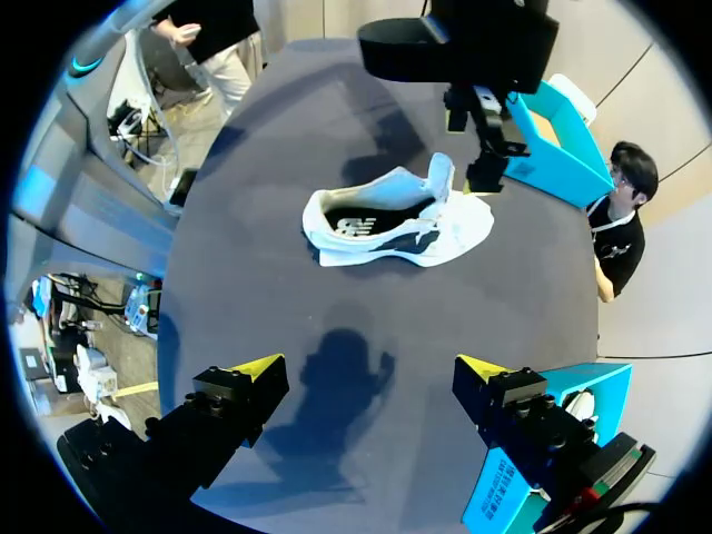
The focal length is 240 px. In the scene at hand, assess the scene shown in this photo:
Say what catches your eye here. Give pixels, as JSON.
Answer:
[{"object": "shoe", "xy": [389, 223]}]

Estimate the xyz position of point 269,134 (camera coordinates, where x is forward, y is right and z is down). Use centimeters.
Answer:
(39.3, -21.1, -29.2)

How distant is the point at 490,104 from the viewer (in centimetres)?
9.9

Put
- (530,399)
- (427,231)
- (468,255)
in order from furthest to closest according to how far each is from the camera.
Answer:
(468,255)
(427,231)
(530,399)

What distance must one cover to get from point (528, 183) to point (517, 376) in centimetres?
51.6

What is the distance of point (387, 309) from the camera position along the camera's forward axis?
34.4 centimetres

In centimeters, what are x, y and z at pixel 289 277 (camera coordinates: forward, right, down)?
(34.1, -12.3, 0.6)

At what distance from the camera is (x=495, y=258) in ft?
1.23

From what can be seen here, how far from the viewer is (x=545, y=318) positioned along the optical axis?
1.188ft

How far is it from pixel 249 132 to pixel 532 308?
2.227ft

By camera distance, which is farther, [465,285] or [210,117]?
[210,117]

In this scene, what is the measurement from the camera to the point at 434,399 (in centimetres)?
32.1

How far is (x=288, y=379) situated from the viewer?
311 mm

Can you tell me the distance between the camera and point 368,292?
0.35 metres

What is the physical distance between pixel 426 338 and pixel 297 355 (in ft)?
0.64

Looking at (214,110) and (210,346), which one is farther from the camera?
(214,110)

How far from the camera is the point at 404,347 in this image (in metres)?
0.34

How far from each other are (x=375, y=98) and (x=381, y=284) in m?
0.43
